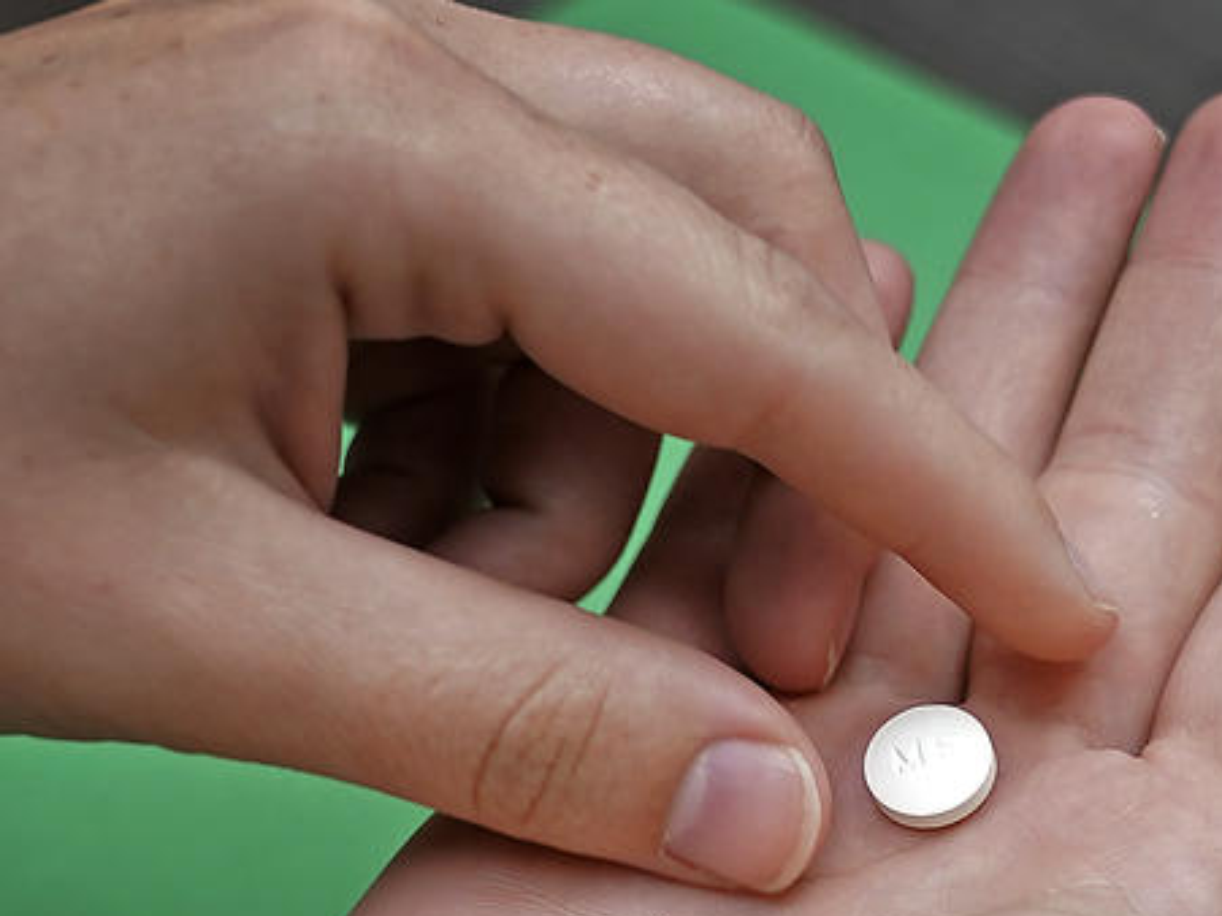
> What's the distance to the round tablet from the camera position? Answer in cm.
22.7 centimeters.
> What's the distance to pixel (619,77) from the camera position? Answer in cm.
24.2 centimeters.
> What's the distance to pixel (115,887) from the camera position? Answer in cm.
26.6 centimeters.
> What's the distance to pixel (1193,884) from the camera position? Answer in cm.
21.3 centimeters.
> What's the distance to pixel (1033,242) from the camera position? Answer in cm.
26.9 centimeters.
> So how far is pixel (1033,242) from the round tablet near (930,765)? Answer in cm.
6.2 centimeters.
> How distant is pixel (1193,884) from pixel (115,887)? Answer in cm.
10.6 centimeters.
